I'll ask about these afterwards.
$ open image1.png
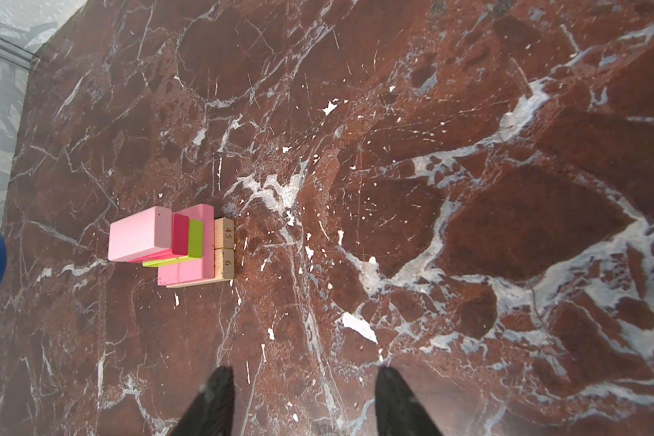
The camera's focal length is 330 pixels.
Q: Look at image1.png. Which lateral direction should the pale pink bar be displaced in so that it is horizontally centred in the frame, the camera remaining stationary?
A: Right.
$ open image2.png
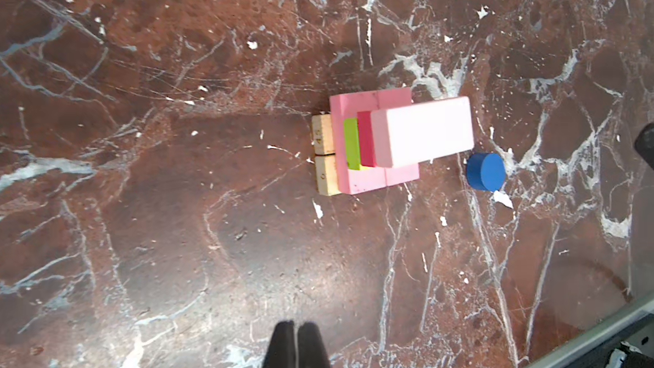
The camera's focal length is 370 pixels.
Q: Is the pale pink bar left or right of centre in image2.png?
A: Right.
